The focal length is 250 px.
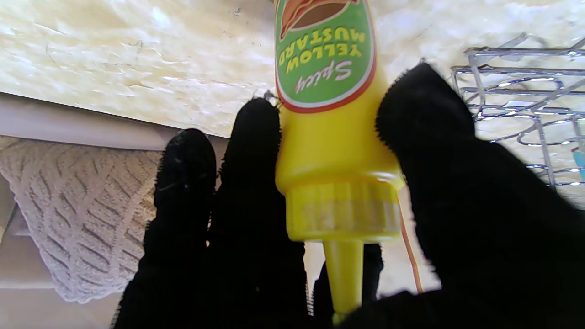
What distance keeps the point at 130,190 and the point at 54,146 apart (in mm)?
94

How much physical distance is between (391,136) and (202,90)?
22.3 centimetres

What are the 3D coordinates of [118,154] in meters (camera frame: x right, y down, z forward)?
(-0.198, -0.011, 0.302)

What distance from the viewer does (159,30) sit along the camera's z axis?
0.18 meters

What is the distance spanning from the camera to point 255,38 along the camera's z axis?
17.9 centimetres

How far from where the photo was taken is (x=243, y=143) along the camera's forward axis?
0.303 feet

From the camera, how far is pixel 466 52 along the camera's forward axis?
0.578 feet

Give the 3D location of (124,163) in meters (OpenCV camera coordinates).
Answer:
(-0.189, 0.001, 0.300)

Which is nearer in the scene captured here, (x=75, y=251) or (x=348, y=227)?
(x=348, y=227)

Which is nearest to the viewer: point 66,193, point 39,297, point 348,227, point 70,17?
point 348,227

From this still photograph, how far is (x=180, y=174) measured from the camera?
0.09 meters

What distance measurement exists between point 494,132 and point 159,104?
15.55 inches

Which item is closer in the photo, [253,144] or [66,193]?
[253,144]

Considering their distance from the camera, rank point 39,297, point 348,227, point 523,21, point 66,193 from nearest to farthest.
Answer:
point 348,227 → point 523,21 → point 39,297 → point 66,193

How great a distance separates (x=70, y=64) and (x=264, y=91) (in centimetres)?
17.7

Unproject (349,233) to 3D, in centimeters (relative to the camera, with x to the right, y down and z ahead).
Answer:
(2.0, 2.1, 7.4)

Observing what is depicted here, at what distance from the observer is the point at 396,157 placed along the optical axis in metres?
0.08

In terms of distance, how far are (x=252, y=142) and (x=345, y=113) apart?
3.4 centimetres

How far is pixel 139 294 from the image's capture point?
0.08 m

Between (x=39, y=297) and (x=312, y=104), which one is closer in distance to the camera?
(x=312, y=104)

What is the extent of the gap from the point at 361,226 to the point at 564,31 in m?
0.20

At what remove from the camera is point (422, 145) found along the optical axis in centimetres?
6.1

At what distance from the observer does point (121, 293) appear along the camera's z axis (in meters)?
0.25
